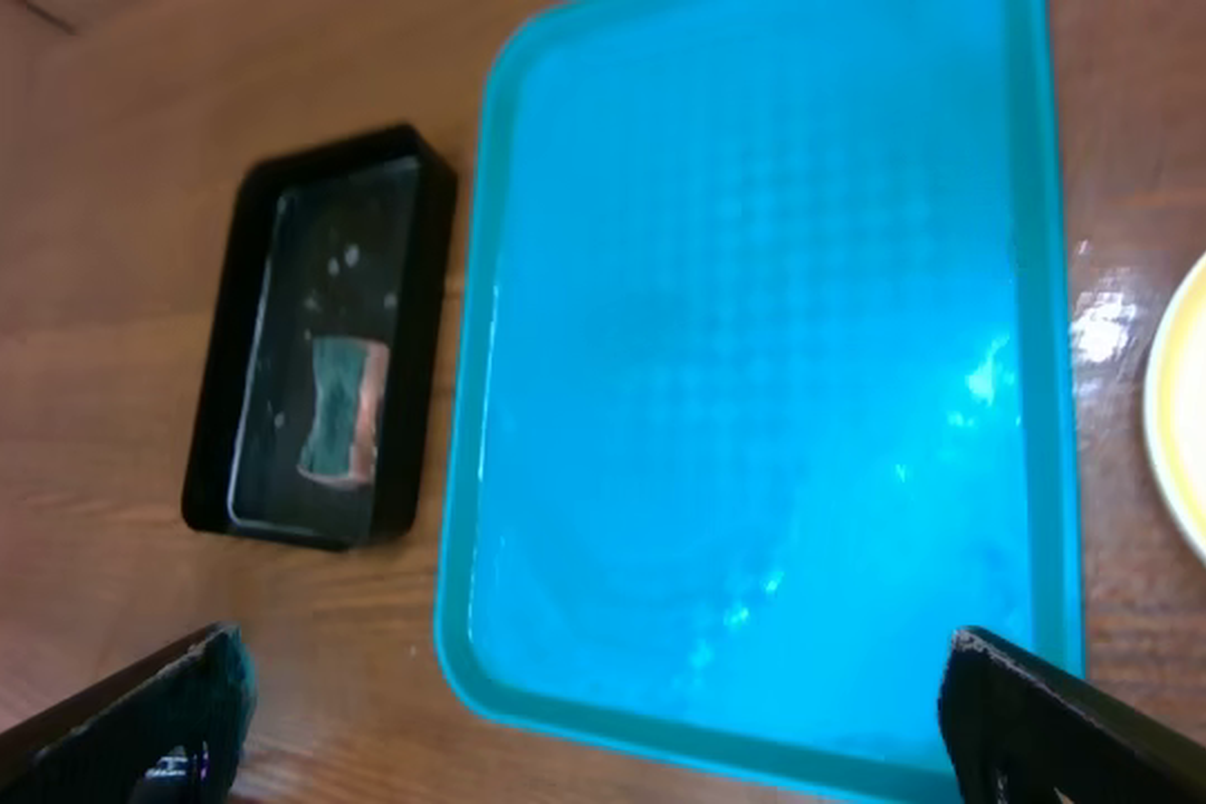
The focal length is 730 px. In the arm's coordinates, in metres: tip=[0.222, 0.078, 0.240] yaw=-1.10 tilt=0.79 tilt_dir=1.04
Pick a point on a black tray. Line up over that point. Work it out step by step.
Black tray: pixel (302, 470)
Where the gripper would land: (868, 590)
Error right in the picture ≈ -0.350 m
Error up in the picture ≈ 0.069 m
Picture right, in the arm's axes = (cos(yaw), sin(yaw)) = (cos(-1.10), sin(-1.10)) = (0.454, -0.891)
Picture up, in the arm's axes = (-sin(yaw), cos(yaw)) = (0.891, 0.454)
Move = error right * picture right + error up * picture up = -0.350 * (0.454, -0.891) + 0.069 * (0.891, 0.454) = (-0.097, 0.343) m
Goal = tip + move = (0.222, 0.078) + (-0.097, 0.343) = (0.125, 0.421) m
Distance to move = sqrt((-0.097)^2 + 0.343^2) = 0.356 m
Lined up to begin with (within 0.02 m)? 0.356 >= 0.02, so no
